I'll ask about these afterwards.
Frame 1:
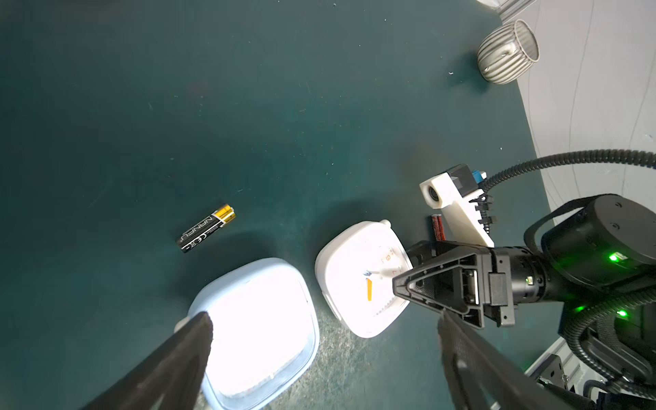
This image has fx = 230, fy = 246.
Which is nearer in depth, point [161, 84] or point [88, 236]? point [88, 236]
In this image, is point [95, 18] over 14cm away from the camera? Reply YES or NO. YES
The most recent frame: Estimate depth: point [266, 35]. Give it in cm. 25.6cm
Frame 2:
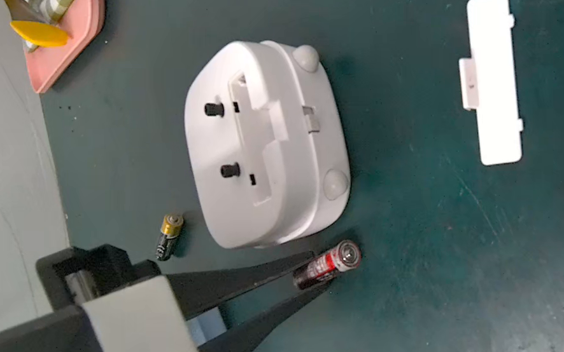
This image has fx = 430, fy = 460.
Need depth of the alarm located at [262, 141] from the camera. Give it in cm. 20.7cm
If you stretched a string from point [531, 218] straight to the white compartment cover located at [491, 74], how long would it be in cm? 5.3cm
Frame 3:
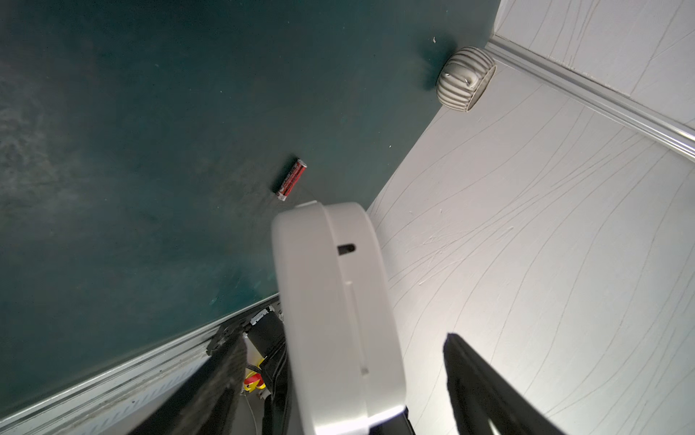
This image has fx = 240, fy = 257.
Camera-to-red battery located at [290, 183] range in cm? 27.6cm
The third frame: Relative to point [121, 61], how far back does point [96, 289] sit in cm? 6.3cm
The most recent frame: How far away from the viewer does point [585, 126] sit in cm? 58.1cm
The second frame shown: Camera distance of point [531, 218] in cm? 13.7cm
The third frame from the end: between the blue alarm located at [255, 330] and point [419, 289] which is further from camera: point [419, 289]
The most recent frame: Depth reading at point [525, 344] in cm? 57.2cm
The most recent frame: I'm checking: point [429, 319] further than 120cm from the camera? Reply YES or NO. NO
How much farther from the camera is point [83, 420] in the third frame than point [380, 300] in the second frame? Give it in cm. 6.2cm
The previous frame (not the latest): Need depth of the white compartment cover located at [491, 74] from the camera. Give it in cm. 14.8cm
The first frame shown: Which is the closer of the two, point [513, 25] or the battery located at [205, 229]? the battery located at [205, 229]
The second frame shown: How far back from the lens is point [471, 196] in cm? 15.7cm
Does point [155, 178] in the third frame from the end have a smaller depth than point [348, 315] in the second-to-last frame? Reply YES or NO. YES
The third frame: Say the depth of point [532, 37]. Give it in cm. 55.0cm
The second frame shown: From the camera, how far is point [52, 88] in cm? 71.5cm
